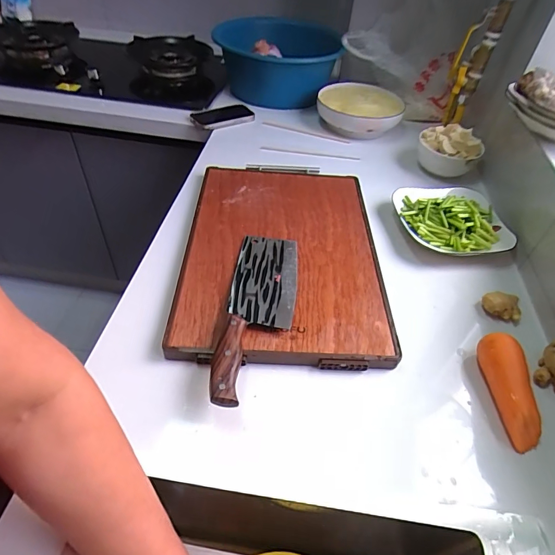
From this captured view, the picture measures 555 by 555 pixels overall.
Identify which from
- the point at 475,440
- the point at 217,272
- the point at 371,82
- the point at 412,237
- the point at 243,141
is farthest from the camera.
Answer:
the point at 371,82

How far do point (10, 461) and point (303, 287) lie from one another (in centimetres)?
37.9

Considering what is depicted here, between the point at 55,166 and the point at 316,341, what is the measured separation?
1.042 m

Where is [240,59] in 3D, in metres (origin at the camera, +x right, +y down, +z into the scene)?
(-0.091, -0.531, 0.946)

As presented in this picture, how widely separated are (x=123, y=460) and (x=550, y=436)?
1.488ft

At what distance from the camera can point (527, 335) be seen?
1.839 feet

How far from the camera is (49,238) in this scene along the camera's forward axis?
4.486 ft

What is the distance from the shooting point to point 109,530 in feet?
0.961

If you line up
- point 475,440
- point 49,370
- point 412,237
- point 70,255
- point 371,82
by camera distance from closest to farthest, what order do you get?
point 49,370, point 475,440, point 412,237, point 371,82, point 70,255

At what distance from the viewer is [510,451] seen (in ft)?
1.446

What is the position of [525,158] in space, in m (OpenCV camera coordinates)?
(0.504, -0.241, 0.788)

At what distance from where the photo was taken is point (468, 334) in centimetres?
53.9

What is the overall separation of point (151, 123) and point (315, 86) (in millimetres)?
428

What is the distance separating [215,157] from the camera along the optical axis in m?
0.958

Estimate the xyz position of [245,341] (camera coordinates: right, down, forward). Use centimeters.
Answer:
(-3.9, 8.0, 48.1)

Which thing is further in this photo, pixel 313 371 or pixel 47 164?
pixel 47 164

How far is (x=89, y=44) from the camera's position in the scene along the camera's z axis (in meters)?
1.204

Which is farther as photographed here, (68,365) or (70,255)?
(70,255)

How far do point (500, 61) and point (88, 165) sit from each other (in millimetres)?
1059

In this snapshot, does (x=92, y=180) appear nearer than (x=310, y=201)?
No

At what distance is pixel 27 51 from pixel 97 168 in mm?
404

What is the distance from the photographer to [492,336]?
49.4 cm

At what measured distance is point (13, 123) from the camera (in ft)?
3.426
